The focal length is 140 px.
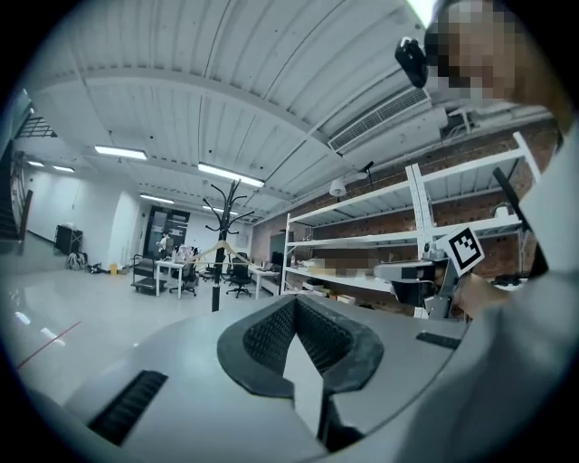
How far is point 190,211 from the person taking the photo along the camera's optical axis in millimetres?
5149

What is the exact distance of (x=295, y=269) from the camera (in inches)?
79.52

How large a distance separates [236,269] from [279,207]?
2386mm

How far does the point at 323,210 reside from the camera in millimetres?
1748

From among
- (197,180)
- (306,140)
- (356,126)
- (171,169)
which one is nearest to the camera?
(356,126)

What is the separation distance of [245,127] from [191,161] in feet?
5.236

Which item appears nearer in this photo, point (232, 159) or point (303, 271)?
point (303, 271)

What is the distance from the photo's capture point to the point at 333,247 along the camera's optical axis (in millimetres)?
2257

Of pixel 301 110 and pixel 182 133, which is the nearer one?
pixel 301 110

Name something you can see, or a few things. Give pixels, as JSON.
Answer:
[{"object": "coat rack", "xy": [218, 263]}]

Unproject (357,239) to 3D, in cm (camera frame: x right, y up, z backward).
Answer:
(64.5, -9.0, -124.4)

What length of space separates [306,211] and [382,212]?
183.3 centimetres

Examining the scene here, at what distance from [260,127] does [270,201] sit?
8.882ft

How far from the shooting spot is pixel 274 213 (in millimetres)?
4568

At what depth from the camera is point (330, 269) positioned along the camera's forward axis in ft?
5.150

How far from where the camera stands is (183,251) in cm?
322.3

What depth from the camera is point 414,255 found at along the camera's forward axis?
1221 mm

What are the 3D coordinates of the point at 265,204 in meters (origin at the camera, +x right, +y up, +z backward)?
(-0.888, 0.872, -4.626)
